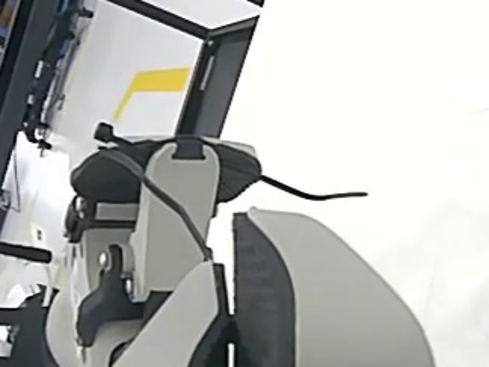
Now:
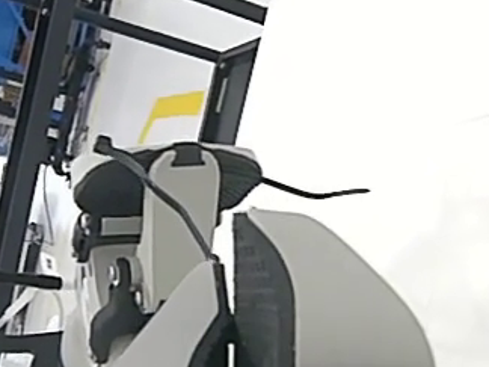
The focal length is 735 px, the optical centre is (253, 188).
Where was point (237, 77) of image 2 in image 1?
[227, 57]
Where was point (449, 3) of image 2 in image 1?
out of view
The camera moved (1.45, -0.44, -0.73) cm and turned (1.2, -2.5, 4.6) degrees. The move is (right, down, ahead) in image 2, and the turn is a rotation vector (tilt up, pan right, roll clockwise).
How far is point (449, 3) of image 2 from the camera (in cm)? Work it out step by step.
In image 1: out of view, so can't triangulate
Depth ≈ 39.3 cm
